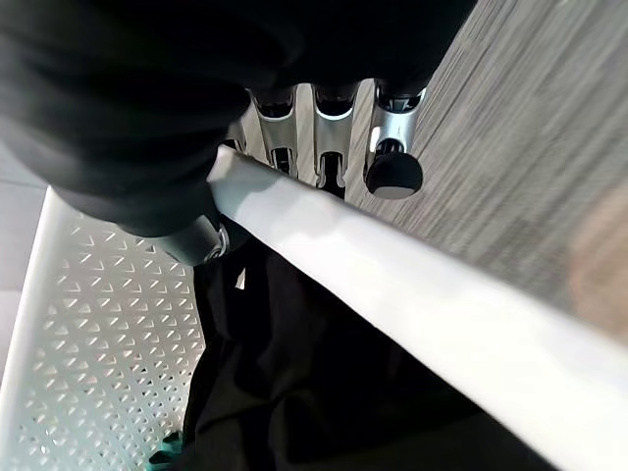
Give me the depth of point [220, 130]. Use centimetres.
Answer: 6.2
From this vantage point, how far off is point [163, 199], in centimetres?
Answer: 6.9
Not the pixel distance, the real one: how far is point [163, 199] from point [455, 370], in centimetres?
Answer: 7.4
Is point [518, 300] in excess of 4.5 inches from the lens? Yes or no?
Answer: No.
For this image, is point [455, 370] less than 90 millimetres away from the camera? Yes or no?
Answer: Yes.
